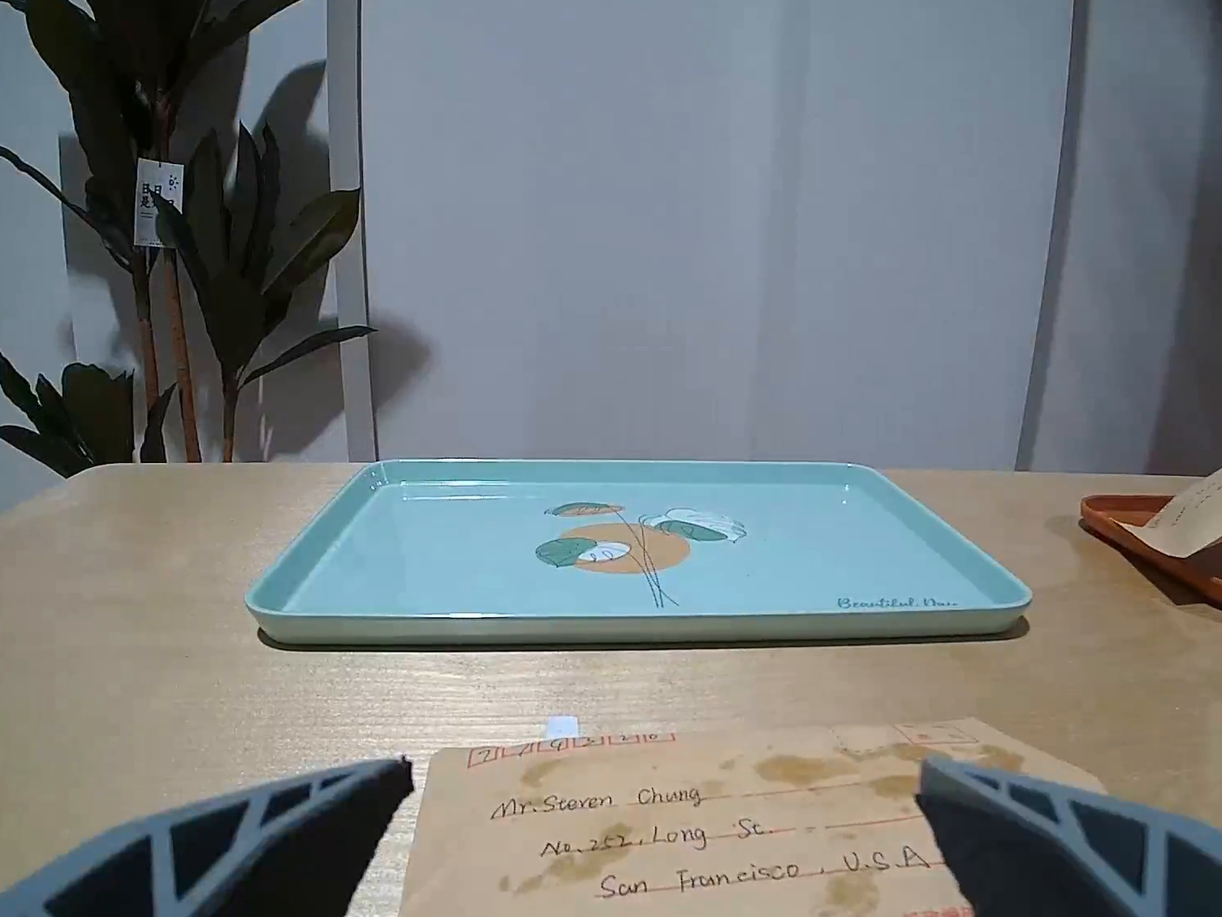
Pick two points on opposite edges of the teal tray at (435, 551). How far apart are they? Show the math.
True span ≈ 34.5 cm
Edges: (282, 552), (983, 552)
Apparent span = 983 − 282 = 701 px
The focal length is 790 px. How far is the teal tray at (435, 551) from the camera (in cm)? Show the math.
Distance from the camera = focal length × true span / apparent span = 790 × 34.5 / 701 = 38.9 cm
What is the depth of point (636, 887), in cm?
17.1
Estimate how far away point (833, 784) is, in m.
0.20
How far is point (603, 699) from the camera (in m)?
0.28
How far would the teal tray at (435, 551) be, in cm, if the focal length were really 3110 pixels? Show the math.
Distance from the camera = focal length × true span / apparent span = 3110 × 34.5 / 701 = 153.1 cm
